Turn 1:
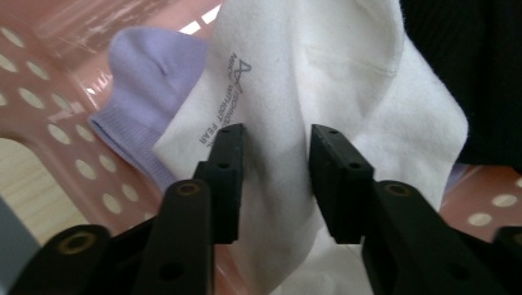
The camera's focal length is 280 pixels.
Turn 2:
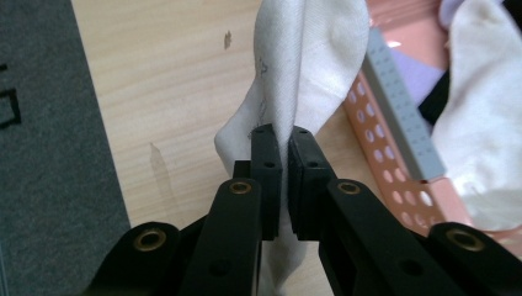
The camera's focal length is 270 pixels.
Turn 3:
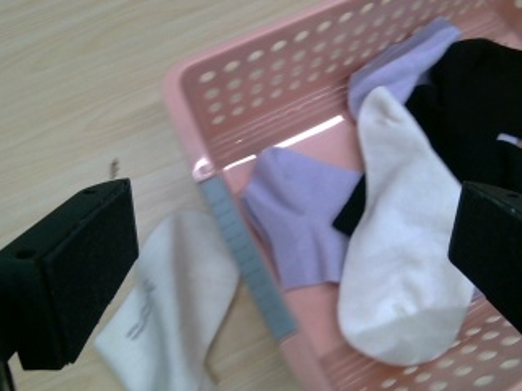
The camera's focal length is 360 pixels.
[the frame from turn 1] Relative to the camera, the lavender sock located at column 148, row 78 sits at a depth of 11.8 cm.
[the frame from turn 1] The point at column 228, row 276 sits 14.1 cm from the camera.
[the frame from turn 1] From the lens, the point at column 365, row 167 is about 7.5 cm away.
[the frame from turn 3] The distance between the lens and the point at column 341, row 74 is 26.4 cm.
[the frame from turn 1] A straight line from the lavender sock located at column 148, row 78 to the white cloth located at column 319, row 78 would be 7.2 cm long.
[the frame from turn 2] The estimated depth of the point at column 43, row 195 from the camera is 81.2 cm.
